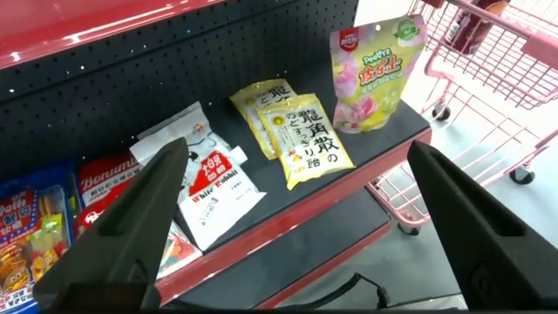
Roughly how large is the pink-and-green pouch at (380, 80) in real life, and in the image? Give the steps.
Physical size ≈ 20.2 cm
Endpoints: (378, 21), (382, 127)
Size in pixels = √((382 - 378)² + (127 - 21)²) = 106 px
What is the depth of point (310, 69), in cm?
66.6
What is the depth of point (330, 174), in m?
0.520
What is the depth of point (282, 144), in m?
0.525
